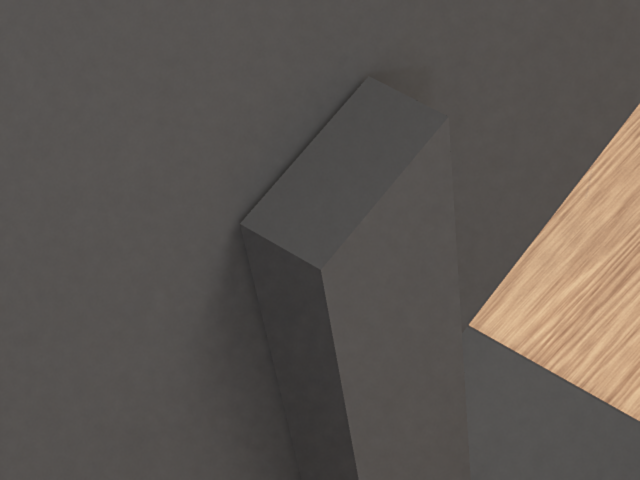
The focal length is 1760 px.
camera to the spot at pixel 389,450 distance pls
53.2 centimetres.
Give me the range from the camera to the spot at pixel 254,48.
About 40.4 centimetres from the camera.
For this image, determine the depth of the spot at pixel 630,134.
78.4 centimetres, roughly.
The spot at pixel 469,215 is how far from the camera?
Maybe 57.4 centimetres.
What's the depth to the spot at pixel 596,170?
The depth is 77.5 centimetres.
